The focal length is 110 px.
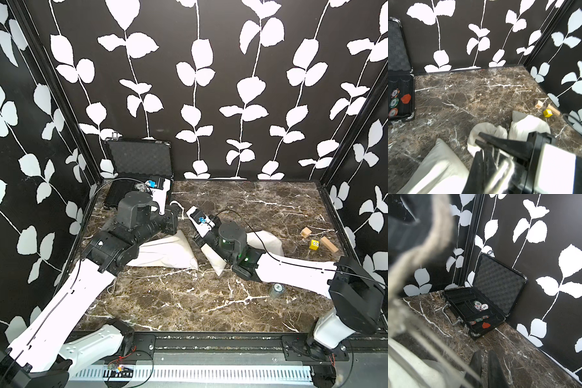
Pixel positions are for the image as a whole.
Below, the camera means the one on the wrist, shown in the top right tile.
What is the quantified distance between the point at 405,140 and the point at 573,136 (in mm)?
788

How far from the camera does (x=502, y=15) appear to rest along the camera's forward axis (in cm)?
52.4

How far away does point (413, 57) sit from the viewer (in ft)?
1.63

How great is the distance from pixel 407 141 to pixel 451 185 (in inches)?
8.79

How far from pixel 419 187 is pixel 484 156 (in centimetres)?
24.1

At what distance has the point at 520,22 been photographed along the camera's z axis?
595 millimetres

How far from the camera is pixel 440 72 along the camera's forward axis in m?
0.59

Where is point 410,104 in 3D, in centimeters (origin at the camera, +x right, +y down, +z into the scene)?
(-29.4, 2.6, 42.2)

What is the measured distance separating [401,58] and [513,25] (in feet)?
1.86

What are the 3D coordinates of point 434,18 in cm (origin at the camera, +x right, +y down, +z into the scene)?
(-19.9, -28.8, 41.4)

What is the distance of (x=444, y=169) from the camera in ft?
0.89

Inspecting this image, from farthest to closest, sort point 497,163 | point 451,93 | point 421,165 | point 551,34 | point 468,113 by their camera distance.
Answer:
point 551,34 → point 451,93 → point 468,113 → point 421,165 → point 497,163

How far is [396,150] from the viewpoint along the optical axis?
34.9 centimetres

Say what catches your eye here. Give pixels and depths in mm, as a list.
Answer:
- soil bag [528, 125]: 426 mm

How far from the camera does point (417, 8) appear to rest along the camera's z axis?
37.1cm

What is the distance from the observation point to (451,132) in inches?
16.91

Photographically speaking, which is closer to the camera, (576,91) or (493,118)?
(493,118)

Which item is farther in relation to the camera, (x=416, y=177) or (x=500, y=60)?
(x=500, y=60)
